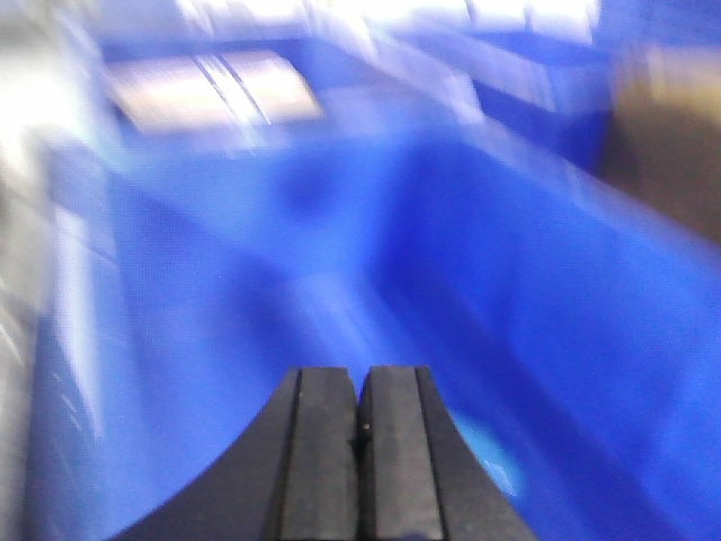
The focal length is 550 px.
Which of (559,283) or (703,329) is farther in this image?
(559,283)

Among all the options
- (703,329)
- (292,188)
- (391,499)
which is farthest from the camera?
(292,188)

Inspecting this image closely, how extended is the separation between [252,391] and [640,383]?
0.274 meters

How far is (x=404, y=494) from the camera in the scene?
0.079 metres

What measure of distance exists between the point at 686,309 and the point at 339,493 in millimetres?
313

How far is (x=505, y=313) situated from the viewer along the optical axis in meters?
0.467

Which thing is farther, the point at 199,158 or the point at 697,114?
the point at 697,114

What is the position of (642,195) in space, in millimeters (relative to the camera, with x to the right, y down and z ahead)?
(294, -50, 561)

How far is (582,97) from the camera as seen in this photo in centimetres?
57.8

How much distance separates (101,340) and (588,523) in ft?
1.030

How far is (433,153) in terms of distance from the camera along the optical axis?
1.650 feet

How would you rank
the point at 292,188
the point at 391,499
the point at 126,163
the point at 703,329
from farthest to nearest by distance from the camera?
the point at 292,188 > the point at 126,163 > the point at 703,329 > the point at 391,499

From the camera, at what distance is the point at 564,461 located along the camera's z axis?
39.2 centimetres

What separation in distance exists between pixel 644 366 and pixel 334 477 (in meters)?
0.333

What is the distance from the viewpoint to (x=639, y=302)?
0.351 metres

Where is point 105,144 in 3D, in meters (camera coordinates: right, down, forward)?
(-0.177, -0.074, 0.410)

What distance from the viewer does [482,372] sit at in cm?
45.8

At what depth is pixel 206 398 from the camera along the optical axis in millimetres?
431

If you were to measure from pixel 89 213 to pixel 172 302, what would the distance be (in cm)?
11.1

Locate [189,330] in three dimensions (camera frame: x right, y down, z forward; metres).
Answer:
(-0.134, 0.072, 0.473)

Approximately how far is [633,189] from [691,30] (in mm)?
504

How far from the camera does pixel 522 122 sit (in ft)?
2.053

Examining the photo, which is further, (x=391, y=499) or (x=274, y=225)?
(x=274, y=225)
